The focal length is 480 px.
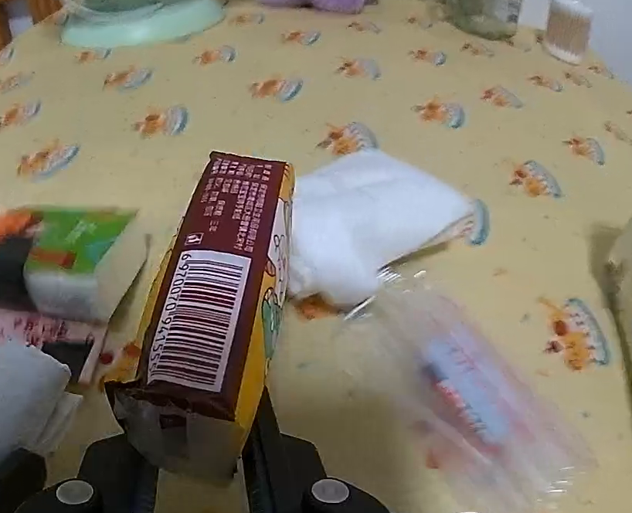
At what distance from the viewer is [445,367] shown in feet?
0.508

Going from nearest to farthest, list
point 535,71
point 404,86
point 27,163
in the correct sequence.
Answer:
point 27,163 → point 404,86 → point 535,71

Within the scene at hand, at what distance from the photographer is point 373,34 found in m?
0.434

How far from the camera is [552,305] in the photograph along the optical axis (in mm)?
203

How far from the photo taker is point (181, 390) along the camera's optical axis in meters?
0.073

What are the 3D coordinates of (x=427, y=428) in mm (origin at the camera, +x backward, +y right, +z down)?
(-156, 41, 58)

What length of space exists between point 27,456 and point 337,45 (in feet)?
1.304

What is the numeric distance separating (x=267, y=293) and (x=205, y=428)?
30 millimetres

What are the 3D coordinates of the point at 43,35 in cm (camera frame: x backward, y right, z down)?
(-42.1, -28.2, -25.2)

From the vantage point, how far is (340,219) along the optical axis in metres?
0.167

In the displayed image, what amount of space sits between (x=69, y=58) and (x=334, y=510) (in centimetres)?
43.3

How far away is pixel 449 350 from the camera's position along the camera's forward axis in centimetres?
15.9

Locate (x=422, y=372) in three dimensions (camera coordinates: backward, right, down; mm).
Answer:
(-159, 38, 39)

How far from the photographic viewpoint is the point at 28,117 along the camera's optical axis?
11.36 inches

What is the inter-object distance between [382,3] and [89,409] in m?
0.554

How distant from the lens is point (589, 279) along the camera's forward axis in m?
0.218

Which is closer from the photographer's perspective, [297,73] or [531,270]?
[531,270]

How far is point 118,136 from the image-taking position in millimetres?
271

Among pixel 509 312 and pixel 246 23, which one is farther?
pixel 246 23

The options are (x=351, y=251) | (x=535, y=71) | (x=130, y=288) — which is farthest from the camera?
(x=535, y=71)

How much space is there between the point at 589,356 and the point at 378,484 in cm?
11.5

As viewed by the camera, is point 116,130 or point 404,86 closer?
point 116,130

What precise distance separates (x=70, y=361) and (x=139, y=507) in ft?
0.328
